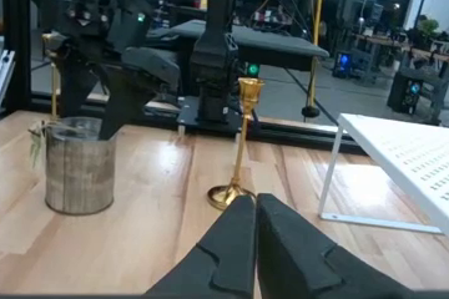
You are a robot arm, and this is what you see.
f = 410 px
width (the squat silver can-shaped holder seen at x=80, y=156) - 7.0 cm
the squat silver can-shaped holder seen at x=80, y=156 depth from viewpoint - 42.1 cm
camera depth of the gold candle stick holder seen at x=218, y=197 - 52.3 cm
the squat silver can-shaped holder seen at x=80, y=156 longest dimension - 10.7 cm
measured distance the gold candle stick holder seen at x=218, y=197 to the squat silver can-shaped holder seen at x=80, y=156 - 18.5 cm
